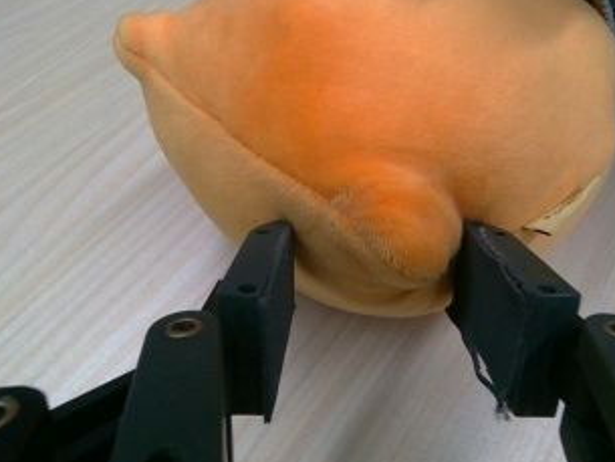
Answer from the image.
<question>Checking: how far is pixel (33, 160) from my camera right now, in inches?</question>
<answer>8.3</answer>
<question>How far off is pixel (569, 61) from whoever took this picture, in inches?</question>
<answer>4.4</answer>
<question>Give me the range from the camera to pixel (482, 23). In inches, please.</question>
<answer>4.2</answer>
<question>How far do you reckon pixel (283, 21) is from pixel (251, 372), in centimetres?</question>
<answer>8.4</answer>
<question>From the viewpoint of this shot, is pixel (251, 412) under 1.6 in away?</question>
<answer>No</answer>
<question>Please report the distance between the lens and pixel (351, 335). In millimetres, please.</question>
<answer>153</answer>
